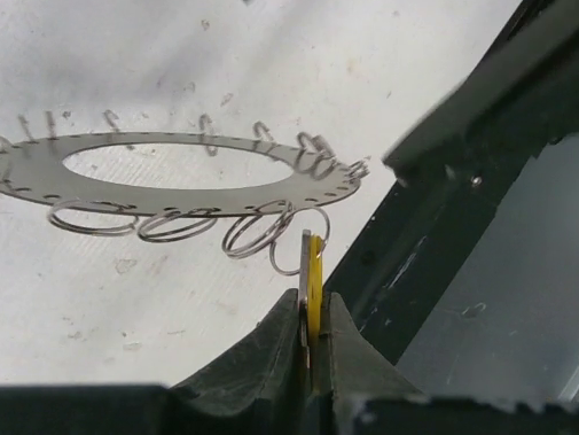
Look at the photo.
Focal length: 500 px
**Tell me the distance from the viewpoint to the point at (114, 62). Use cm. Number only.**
28.5

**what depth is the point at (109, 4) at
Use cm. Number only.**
27.6

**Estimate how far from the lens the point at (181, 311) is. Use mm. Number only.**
348

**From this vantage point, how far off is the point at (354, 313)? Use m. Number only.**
0.427

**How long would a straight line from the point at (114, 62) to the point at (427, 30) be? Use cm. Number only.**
23.3

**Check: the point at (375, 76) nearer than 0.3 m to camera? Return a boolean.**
false

